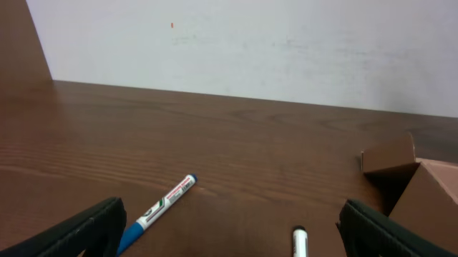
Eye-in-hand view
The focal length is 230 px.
The blue marker at (132,233) lies roughly 8.2 in from the fingertips.
Viewed through the wrist-mounted camera, the whiteboard marker at (299,234) is displaced vertically from the gripper's boresight by 5.8 in down.
The along-axis distance from the fingertips to the whiteboard marker at (299,234) works out to 4.3 in.
To center on the whiteboard marker at (299,234), the arm must translate right.
